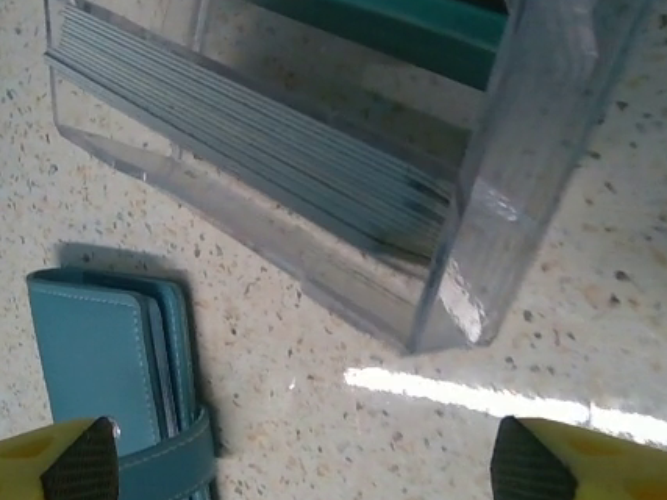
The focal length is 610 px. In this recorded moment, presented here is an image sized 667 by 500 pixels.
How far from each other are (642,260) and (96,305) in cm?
16.3

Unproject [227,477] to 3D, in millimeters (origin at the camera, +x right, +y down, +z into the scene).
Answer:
(-36, 77, 209)

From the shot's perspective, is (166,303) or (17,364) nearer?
(166,303)

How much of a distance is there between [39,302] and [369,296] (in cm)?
13.6

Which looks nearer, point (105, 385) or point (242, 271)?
point (242, 271)

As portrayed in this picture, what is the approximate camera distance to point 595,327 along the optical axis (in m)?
0.13

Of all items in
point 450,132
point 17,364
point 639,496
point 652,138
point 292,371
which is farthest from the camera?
point 17,364

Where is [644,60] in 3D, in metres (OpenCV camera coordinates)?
(0.056, -0.034, 0.112)

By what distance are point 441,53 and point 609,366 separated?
0.07m

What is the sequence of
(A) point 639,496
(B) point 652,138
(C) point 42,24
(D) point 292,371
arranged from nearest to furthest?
(A) point 639,496, (B) point 652,138, (D) point 292,371, (C) point 42,24

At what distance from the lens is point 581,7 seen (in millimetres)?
111

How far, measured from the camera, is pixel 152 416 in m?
0.20

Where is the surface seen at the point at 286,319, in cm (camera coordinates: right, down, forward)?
(-1.4, 2.0, 17.7)

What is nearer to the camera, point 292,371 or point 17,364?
point 292,371

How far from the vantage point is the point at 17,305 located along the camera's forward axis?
0.879 ft

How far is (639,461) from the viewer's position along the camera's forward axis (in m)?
0.08

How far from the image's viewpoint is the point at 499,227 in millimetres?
132

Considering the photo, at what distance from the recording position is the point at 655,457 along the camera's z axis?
0.254 feet

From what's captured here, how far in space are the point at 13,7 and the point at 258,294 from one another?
0.15 meters

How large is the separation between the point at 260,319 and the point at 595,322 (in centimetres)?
9.3

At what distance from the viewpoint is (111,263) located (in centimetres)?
21.9

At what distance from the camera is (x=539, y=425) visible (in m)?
0.09
